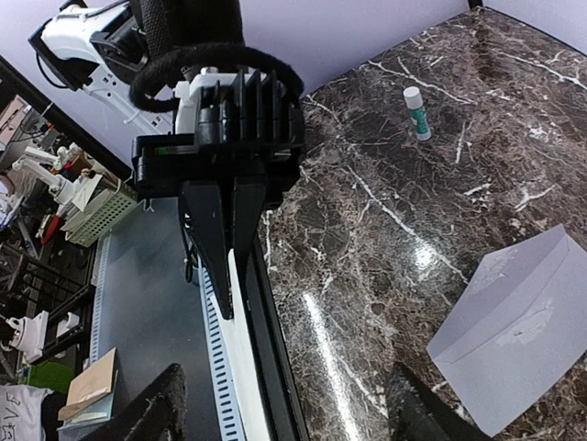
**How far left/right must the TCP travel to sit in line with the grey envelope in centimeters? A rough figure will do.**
23 centimeters right

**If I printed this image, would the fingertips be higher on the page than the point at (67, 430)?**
yes

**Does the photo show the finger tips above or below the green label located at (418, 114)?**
below

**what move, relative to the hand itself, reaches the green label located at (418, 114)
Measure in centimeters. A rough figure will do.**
19 centimeters right, 5 centimeters up, 37 centimeters forward

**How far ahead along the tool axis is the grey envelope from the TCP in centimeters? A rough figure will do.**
12 centimeters

